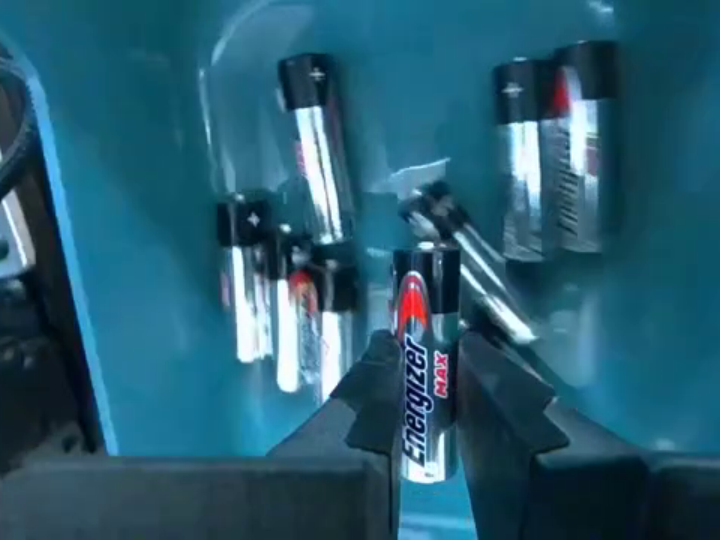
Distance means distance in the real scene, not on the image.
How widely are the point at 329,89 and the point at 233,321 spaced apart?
7.3cm

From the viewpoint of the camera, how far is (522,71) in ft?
0.370

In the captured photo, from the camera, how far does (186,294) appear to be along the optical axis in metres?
0.139

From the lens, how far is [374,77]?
0.428ft

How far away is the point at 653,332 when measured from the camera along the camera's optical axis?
12.9 centimetres

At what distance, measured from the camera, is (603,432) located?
2.48 inches

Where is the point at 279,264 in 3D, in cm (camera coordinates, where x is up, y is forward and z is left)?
(0.1, 14.0, 2.3)

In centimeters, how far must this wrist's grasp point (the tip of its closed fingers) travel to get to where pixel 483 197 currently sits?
4.8

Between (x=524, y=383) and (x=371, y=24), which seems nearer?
(x=524, y=383)

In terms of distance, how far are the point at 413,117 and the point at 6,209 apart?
120 millimetres

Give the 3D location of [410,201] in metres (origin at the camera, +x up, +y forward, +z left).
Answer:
(0.018, 0.131, -0.014)

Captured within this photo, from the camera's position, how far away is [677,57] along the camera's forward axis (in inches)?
4.32

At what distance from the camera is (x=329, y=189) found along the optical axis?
13.1cm

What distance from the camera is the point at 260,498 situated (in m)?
0.036

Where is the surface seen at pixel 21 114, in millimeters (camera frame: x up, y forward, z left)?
(44, 141, 95)

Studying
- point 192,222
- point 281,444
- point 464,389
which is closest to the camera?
point 281,444

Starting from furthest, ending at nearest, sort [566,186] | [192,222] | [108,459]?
[192,222], [566,186], [108,459]

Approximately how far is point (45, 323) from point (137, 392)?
0.199ft

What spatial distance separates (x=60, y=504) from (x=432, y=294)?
0.231 feet

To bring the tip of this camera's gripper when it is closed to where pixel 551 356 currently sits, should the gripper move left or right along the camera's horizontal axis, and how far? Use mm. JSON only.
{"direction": "right", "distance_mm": 39}

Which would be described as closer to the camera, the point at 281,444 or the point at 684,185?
the point at 281,444

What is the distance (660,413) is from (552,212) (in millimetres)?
69

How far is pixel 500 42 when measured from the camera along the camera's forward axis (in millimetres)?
119

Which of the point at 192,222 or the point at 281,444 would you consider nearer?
the point at 281,444

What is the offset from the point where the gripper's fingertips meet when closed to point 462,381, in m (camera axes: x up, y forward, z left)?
(-0.001, -0.019, -0.003)

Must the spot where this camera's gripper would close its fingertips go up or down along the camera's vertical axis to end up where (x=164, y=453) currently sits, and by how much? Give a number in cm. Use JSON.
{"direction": "down", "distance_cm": 3.0}
